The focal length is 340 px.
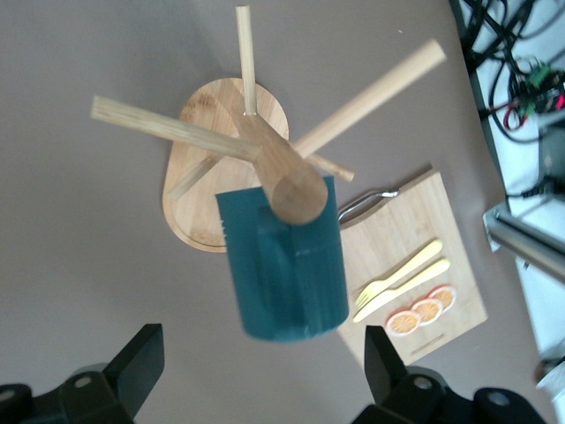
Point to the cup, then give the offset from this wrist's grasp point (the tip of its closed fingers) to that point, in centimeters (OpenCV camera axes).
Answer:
(284, 265), offset (1.0, -3.8, 0.2)

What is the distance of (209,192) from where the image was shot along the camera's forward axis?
422 mm

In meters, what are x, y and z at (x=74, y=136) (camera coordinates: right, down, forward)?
(-0.231, -0.087, 0.373)

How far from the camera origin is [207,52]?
36.8 centimetres

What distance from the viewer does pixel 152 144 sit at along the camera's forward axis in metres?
0.39

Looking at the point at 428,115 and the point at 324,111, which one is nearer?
the point at 324,111

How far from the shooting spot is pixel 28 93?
1.141 ft

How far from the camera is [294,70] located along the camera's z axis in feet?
1.29

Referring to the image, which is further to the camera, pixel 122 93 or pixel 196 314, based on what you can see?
pixel 196 314

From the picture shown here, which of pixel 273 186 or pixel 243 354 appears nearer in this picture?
pixel 273 186

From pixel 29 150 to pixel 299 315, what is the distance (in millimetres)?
367

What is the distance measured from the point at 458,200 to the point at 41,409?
536 millimetres

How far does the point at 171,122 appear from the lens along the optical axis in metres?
0.15

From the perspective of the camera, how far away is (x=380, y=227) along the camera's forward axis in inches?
19.11

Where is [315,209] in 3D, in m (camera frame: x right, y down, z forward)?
(0.012, -0.002, 0.140)

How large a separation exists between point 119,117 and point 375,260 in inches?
16.90

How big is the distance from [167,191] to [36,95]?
16.1cm

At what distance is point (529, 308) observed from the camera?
655 millimetres
